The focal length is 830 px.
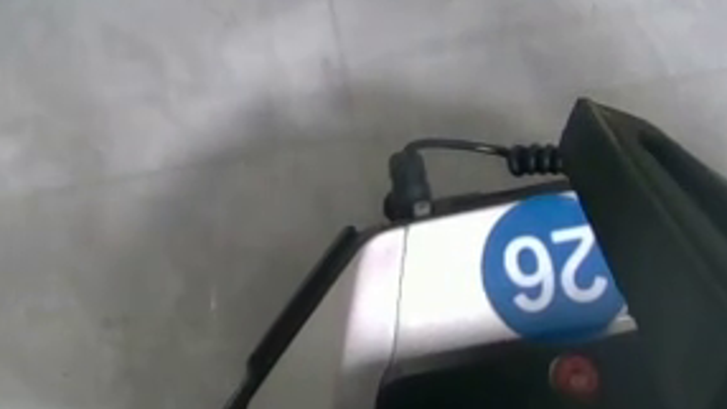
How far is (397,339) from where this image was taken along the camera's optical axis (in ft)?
1.850

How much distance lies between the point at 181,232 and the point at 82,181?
0.350ft

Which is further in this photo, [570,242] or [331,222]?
[331,222]

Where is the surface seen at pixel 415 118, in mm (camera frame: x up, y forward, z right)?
(84, 824, 46)

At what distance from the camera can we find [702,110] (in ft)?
2.906

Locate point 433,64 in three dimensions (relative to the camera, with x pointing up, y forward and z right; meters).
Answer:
(0.136, 0.828, 0.064)

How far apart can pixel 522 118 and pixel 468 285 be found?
316 mm

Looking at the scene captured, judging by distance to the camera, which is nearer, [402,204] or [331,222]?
[402,204]

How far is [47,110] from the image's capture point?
29.79 inches

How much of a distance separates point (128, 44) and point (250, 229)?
0.701 ft

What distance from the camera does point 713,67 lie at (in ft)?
2.914

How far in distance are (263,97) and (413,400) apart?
34.6 cm

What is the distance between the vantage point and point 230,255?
78.4 centimetres

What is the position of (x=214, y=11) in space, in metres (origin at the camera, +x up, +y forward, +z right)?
(0.186, 0.786, -0.143)

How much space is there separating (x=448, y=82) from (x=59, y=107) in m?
0.376

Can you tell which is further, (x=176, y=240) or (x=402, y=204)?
(x=176, y=240)

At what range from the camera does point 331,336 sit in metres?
0.556

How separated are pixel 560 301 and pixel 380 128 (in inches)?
11.37

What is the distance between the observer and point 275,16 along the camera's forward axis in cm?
79.7

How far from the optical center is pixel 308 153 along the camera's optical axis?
2.629 ft

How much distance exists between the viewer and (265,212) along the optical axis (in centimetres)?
79.2
